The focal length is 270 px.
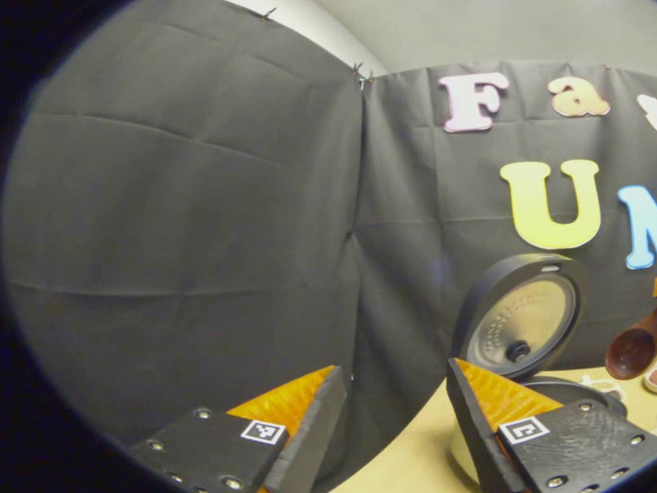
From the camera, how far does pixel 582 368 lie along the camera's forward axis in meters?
0.48

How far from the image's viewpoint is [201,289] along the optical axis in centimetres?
57.8

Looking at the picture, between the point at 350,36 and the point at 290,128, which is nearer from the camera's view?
the point at 290,128

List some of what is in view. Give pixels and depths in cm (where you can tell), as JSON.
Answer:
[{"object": "rice cooker", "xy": [568, 393], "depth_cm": 24.0}, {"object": "desk", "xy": [401, 480]}, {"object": "spoon", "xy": [639, 339]}]

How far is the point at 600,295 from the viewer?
0.48 metres

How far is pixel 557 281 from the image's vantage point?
274 millimetres

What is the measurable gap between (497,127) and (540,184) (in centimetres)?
30.7

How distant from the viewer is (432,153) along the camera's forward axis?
34.10 inches

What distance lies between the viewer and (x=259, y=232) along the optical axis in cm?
71.3

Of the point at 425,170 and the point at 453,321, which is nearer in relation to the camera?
the point at 453,321

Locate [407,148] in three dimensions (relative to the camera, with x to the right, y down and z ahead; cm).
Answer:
(29.3, -43.5, 92.6)

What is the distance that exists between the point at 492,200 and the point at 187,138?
923 mm

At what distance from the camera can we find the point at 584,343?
495mm

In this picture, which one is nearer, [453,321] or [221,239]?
[221,239]

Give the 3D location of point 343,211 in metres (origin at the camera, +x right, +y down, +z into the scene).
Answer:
(0.055, -0.148, 0.974)

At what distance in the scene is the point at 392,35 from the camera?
6.115 ft

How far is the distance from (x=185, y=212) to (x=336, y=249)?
535 millimetres

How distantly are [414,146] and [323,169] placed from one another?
1.208ft
